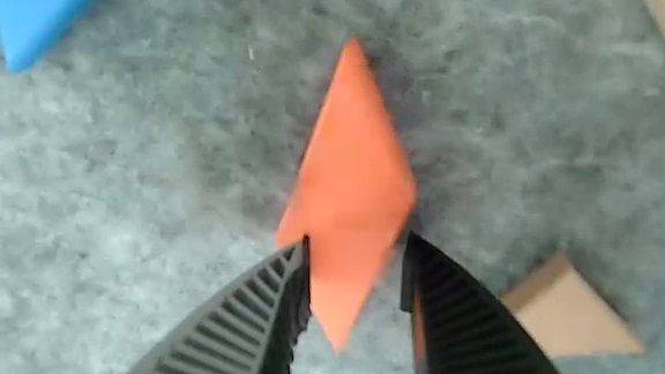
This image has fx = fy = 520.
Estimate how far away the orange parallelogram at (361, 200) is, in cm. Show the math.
Physical size ≈ 2.5 cm
Opposite edges: (297, 176), (408, 217)
Size in the image = √((408 - 297)² + (217 - 176)²) = 118 px
Depth = focal length · physical size / size in the image = 520 · 2.5 / 118 = 11.0 cm
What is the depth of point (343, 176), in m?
0.106
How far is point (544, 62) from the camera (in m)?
0.105
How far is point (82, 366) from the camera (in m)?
0.138
